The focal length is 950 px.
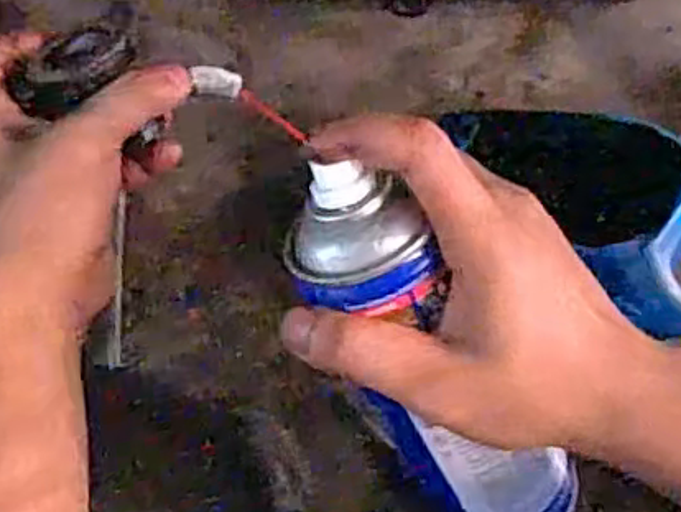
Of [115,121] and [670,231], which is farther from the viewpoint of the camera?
[670,231]

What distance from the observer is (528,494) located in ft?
1.346

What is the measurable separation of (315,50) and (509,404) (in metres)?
0.715

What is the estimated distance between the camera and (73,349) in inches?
15.66

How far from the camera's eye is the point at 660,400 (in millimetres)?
324

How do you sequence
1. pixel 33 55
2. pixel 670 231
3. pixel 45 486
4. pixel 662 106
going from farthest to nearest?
1. pixel 662 106
2. pixel 670 231
3. pixel 33 55
4. pixel 45 486

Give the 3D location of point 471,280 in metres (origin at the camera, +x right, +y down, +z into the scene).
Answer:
(0.045, 0.008, 0.322)

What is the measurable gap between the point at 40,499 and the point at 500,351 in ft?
0.578

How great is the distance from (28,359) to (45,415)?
0.022 metres

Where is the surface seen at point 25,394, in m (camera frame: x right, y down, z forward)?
(-0.115, 0.051, 0.373)

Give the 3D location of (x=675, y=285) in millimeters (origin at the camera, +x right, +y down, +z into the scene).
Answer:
(289, 26, 798)

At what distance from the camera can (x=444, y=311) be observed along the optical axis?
13.17 inches

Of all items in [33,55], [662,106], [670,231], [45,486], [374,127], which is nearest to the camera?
[374,127]

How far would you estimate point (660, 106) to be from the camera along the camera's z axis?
3.018 feet

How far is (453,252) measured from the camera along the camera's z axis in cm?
32.5

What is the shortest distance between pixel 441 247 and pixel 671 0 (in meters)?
0.823

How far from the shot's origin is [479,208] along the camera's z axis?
1.042ft

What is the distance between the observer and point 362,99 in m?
0.982

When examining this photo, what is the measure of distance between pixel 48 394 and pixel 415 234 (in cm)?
15.7

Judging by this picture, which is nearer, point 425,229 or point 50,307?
point 425,229

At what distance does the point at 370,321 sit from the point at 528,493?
13.4 centimetres

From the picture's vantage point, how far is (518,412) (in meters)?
0.322

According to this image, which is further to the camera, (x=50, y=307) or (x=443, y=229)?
(x=50, y=307)
